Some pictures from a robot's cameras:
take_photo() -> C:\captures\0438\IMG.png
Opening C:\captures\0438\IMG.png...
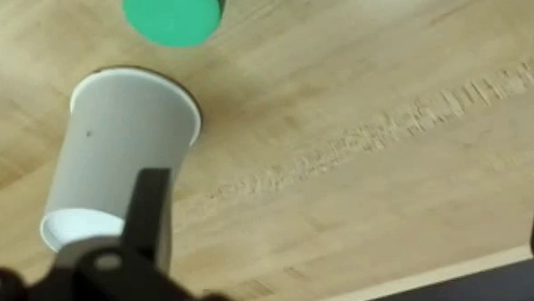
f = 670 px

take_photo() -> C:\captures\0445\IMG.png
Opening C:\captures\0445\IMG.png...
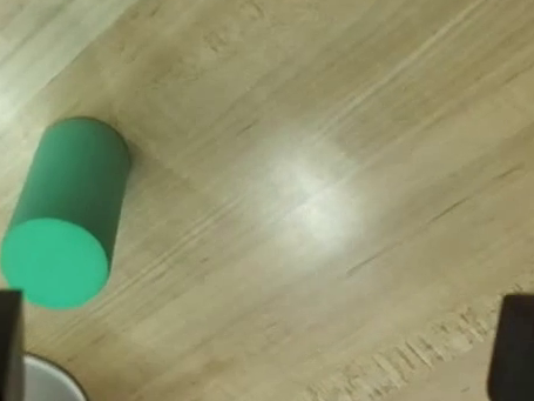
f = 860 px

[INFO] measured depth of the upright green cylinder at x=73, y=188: 29 centimetres
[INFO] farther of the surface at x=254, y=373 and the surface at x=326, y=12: The surface at x=254, y=373
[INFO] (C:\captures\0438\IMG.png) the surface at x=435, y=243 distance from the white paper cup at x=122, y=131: 23 centimetres
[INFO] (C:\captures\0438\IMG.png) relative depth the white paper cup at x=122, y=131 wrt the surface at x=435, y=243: -11 centimetres
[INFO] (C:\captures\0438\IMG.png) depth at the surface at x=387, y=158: 40 centimetres
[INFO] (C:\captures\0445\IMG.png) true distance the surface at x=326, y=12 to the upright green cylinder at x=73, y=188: 11 centimetres
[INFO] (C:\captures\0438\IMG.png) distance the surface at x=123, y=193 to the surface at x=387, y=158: 16 centimetres
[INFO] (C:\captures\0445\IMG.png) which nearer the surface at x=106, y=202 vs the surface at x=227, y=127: The surface at x=106, y=202
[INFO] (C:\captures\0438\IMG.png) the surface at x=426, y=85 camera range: 36 centimetres
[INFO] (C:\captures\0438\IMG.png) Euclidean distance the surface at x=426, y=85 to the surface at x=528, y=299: 207 centimetres
